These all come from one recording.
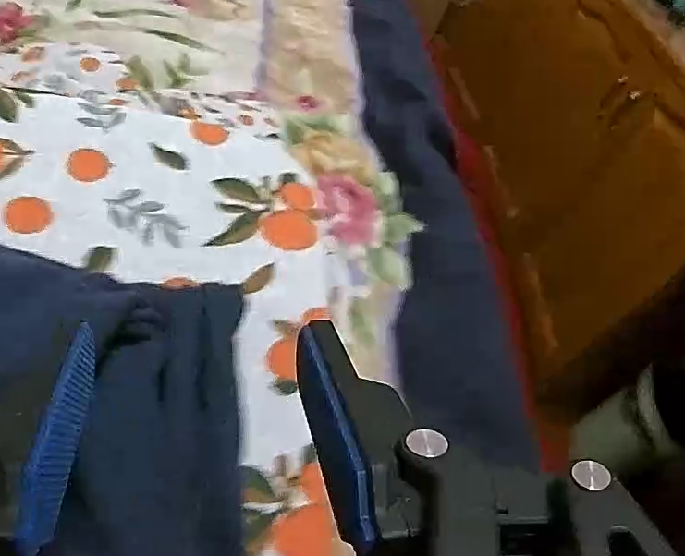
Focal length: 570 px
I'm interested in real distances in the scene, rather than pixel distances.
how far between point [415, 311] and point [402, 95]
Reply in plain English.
That's roughly 0.386 metres.
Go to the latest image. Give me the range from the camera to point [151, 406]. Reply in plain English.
0.150 metres.
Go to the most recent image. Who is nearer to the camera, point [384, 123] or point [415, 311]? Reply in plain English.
The nearer one is point [415, 311].
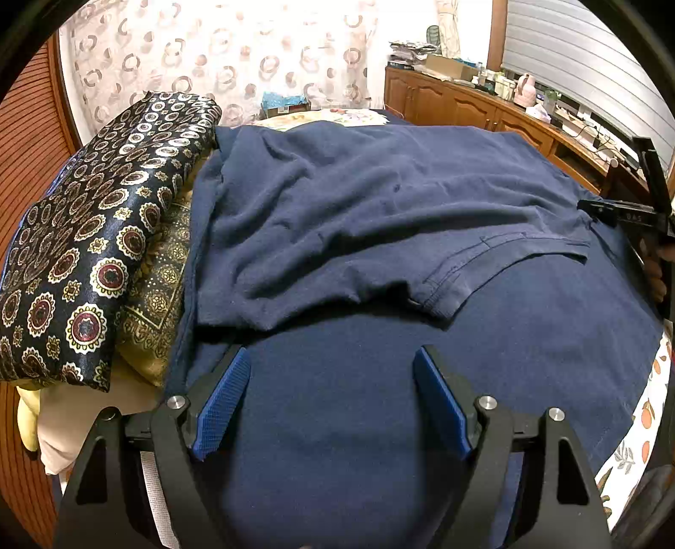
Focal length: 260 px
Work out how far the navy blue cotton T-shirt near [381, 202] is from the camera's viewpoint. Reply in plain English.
0.177 metres or so.
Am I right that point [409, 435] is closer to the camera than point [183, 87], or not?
Yep
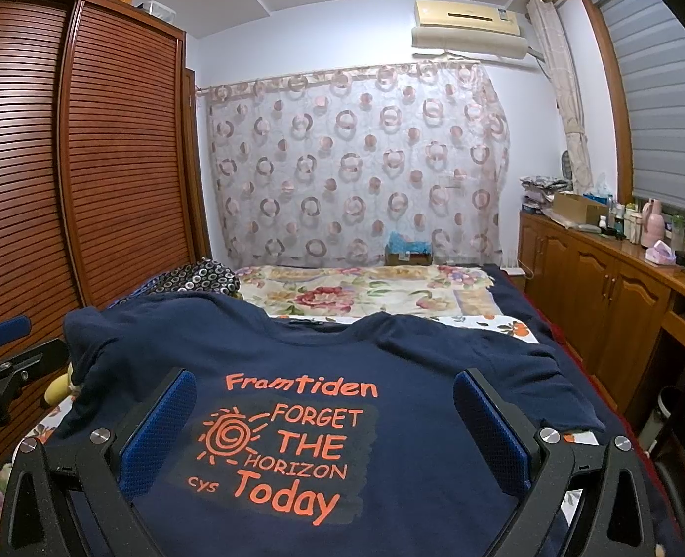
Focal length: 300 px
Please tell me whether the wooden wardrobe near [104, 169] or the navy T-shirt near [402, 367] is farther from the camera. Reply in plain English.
The wooden wardrobe is farther.
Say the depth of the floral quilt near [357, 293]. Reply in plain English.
Its depth is about 1.306 metres.
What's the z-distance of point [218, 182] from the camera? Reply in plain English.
About 2.207 metres from the camera.
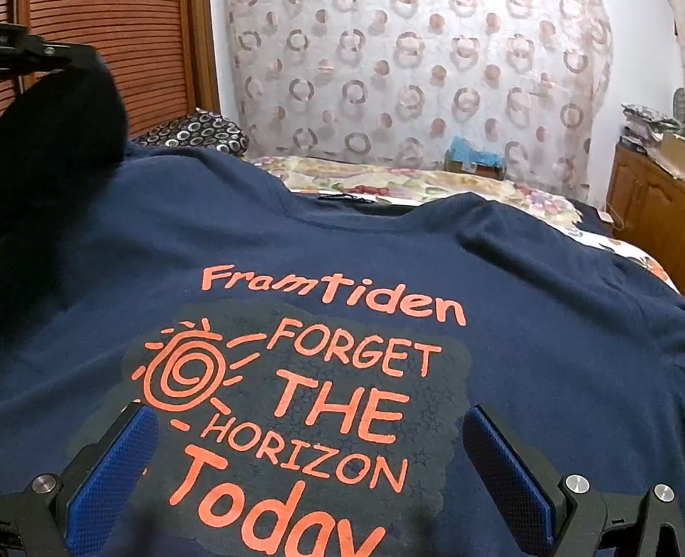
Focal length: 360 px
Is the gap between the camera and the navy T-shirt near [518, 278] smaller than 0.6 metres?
Yep
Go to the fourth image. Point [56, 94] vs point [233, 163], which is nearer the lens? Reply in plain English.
That would be point [56, 94].
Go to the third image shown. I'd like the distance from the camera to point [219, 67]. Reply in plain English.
It's roughly 1.918 metres from the lens.
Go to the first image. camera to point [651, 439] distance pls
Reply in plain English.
That's 0.985 metres.
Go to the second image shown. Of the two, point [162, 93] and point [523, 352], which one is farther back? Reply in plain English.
It's point [162, 93].
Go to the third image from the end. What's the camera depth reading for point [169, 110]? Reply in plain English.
About 0.182 metres from the camera.
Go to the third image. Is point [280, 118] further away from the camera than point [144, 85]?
Yep
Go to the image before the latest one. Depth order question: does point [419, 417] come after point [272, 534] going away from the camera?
Yep
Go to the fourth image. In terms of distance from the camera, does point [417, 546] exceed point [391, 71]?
Nope
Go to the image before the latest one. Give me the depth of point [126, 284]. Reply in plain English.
Estimated at 0.936 metres.
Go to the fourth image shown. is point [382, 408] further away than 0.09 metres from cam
Yep
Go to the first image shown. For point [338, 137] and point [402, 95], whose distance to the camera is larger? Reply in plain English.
Point [402, 95] is farther.
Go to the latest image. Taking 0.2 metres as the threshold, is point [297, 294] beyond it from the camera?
Yep
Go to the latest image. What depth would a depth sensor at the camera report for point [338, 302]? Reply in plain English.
0.231 metres, roughly.
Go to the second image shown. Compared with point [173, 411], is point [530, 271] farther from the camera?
Yep
